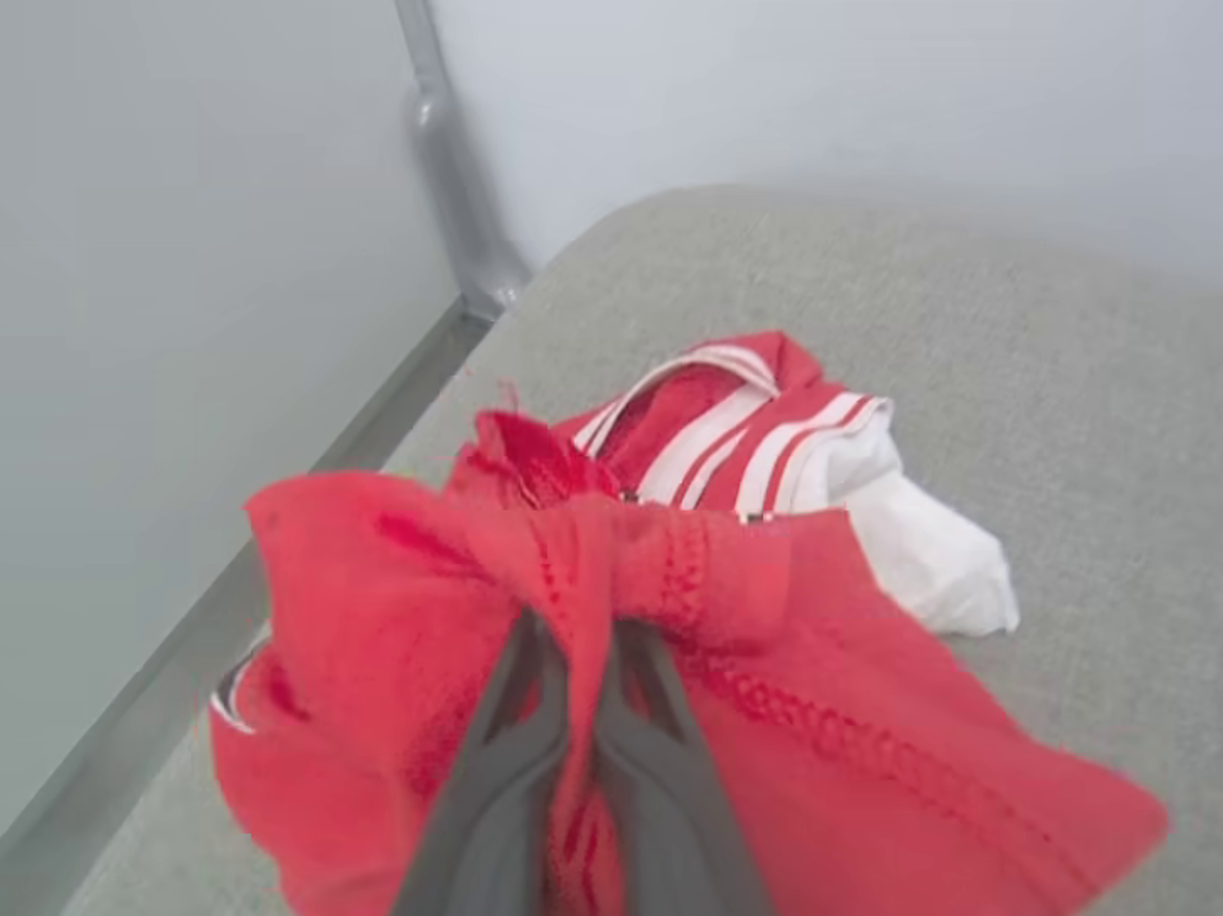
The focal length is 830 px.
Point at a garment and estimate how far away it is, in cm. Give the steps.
Location: (737, 436)
Edge pixels: (636, 382), (1002, 547)
Size in the image = sqrt((1002 - 636)^2 + (547 - 382)^2) = 401 px
Physical size ≈ 13.0 cm
Distance from the camera = focal length * physical size / size in the image = 830 * 13.0 / 401 = 26.9 cm
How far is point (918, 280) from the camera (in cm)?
33.0
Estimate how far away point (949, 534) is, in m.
0.23
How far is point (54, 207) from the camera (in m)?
0.41
